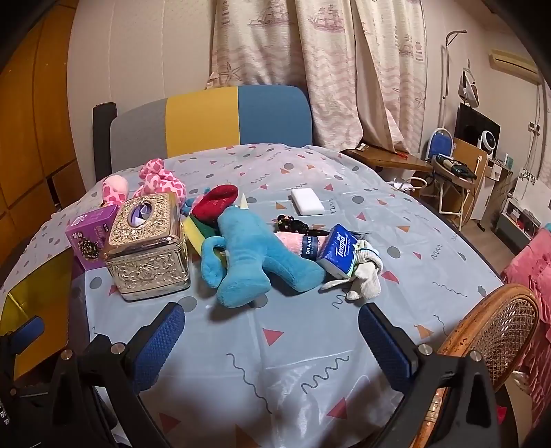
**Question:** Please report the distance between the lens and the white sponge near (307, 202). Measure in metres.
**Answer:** I'd estimate 0.494 m.

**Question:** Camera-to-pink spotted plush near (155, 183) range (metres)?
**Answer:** Estimated at 0.354 m.

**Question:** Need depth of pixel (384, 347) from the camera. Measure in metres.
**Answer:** I'd say 0.075 m.

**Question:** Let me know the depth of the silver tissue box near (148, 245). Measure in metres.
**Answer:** I'd say 0.242 m.

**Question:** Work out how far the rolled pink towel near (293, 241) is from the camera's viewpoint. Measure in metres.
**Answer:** That's 0.348 m.

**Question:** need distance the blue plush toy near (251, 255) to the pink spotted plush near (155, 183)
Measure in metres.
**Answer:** I'd say 0.253 m.

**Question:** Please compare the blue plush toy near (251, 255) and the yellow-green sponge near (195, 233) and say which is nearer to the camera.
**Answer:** That would be the blue plush toy.

